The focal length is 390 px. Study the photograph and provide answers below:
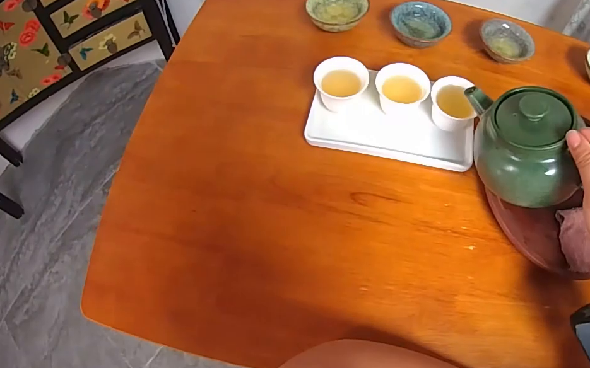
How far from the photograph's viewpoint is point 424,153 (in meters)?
0.447

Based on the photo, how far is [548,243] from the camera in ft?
1.226

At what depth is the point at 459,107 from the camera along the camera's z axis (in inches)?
16.36

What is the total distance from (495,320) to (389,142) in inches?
9.65

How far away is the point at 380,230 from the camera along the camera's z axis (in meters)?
0.419

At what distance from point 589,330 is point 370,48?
46.0cm

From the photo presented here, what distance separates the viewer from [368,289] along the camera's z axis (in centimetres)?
39.3

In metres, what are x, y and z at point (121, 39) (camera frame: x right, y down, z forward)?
(-0.481, -0.379, 0.914)

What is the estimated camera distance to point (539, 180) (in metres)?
0.303

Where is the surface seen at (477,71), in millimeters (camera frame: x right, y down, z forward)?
(256, -169, 501)

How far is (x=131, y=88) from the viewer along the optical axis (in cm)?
157.6

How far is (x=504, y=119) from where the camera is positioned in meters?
0.324

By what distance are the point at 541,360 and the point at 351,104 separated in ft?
1.267

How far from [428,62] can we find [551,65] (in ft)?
0.717

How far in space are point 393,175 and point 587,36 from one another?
3.857ft

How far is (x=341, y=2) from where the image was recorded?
1.795ft

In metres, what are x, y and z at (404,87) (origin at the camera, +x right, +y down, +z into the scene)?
(0.124, -0.114, 0.432)
